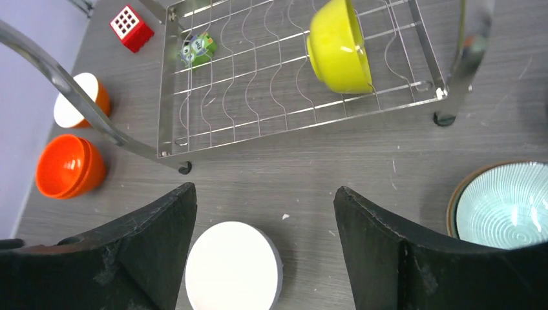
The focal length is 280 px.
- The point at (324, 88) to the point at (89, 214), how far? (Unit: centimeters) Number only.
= 47.2
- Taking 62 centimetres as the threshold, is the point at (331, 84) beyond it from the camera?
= no
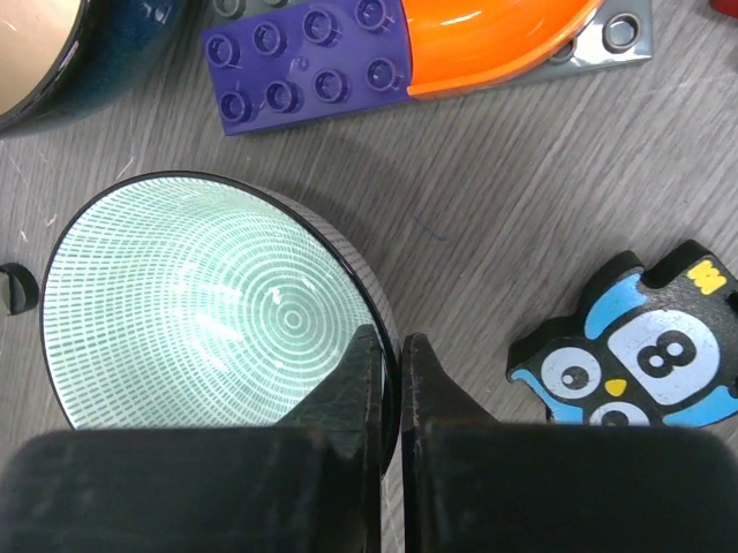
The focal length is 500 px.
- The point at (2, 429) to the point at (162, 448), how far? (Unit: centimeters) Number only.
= 30.2
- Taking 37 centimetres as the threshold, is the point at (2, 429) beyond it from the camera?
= no
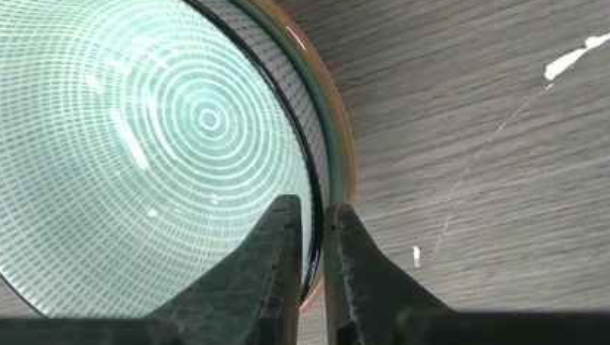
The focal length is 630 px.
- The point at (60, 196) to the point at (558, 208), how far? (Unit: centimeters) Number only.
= 15.8
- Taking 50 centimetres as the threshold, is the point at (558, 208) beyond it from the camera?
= no
